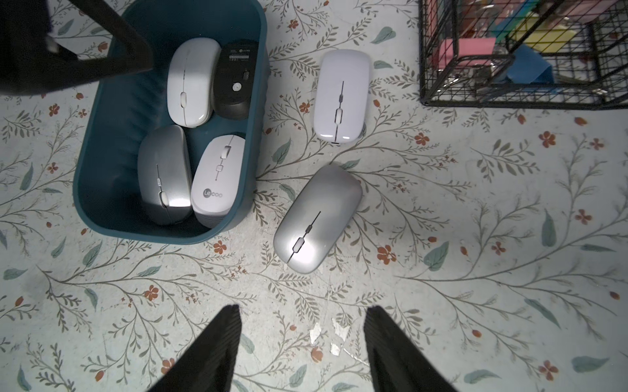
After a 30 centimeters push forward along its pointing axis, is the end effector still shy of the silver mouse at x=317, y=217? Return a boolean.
false
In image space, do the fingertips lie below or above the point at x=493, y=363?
The fingertips appear above the point at x=493, y=363 in the photo.
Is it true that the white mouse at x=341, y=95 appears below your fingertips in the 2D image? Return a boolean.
False.
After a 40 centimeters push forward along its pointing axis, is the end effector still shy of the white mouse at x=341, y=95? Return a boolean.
false
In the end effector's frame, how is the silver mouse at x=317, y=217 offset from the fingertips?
The TCP reaches the silver mouse at x=317, y=217 after a tool-frame translation of 10 millimeters right, 30 millimeters down and 123 millimeters forward.
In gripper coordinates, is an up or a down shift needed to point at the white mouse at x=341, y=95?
For pointing at the white mouse at x=341, y=95, the required vertical shift in the end effector's frame is up.
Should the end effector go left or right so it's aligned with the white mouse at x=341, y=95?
Going by the photo, right.
